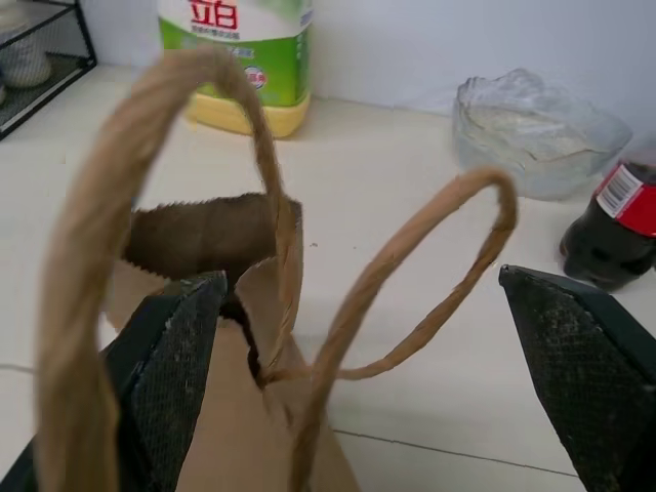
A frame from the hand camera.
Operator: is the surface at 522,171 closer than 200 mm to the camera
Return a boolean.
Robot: false
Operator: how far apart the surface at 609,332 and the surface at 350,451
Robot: 188 mm
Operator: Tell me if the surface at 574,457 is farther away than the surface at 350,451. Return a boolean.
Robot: false
